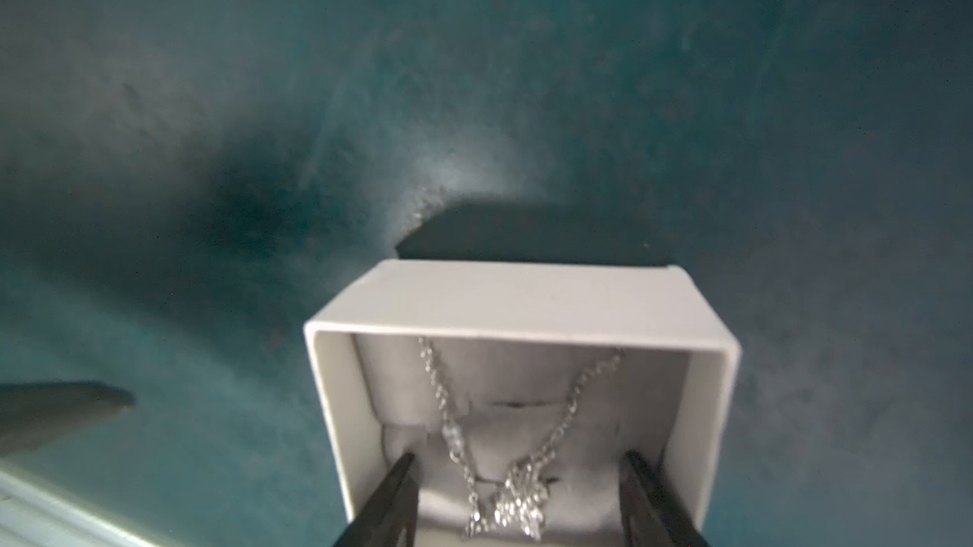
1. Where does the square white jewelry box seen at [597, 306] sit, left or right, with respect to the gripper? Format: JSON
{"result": "right"}
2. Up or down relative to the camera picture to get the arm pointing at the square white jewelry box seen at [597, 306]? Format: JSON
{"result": "up"}
